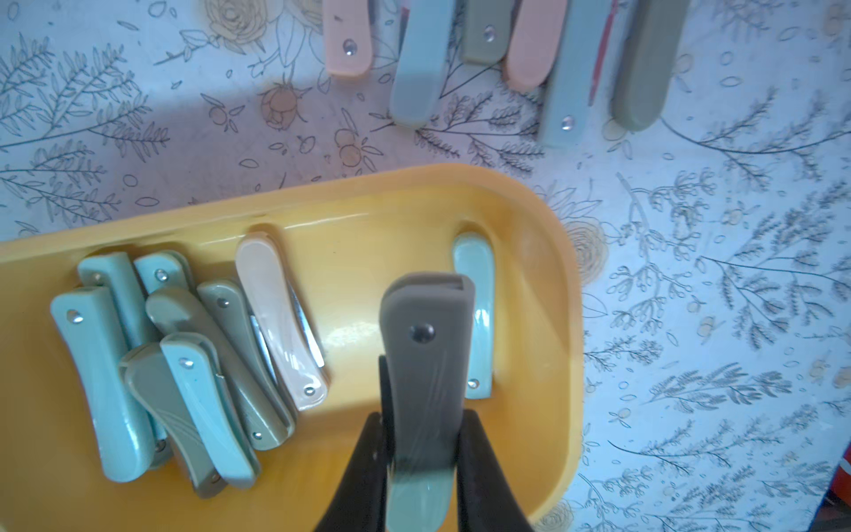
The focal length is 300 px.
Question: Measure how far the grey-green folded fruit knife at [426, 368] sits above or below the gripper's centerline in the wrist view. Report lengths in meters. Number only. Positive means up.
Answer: 0.031

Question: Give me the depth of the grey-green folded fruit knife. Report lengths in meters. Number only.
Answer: 0.077

